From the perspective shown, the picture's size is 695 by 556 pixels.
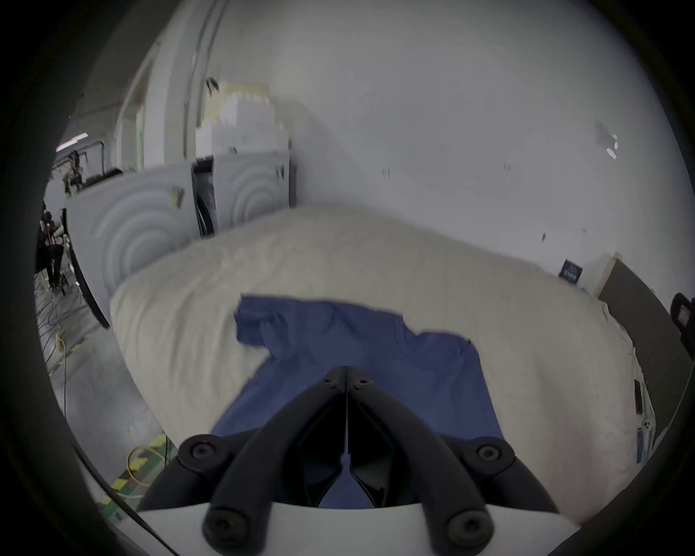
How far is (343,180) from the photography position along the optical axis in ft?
3.85

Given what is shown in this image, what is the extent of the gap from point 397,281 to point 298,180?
3.740 ft

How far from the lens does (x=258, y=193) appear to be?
1.00 m

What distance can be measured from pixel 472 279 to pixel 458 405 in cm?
45.8

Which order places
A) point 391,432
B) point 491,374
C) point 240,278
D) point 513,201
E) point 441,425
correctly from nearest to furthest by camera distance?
point 391,432
point 441,425
point 491,374
point 240,278
point 513,201

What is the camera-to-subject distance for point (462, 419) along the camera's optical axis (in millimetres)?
242

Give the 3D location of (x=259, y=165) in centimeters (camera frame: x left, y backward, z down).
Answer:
(47.5, -93.1, -60.8)

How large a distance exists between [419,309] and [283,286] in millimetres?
324

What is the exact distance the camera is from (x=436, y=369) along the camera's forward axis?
0.32 meters

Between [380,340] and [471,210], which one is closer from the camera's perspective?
[380,340]

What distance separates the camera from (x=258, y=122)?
32.94 inches

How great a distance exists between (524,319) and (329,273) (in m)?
0.59

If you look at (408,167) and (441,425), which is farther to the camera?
(408,167)

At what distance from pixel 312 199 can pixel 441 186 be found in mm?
832

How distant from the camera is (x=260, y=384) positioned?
26.8 cm

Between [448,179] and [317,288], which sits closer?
[317,288]

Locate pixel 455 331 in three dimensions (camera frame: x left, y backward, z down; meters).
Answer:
(-0.235, -0.402, 0.117)

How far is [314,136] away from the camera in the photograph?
43.41 inches

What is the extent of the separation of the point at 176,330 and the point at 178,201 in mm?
610

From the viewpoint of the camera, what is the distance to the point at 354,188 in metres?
1.17

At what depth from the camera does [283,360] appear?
0.31m

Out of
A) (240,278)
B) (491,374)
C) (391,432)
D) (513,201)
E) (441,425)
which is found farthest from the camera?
(513,201)

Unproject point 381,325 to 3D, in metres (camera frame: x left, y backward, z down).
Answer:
(-0.066, -0.395, 0.093)
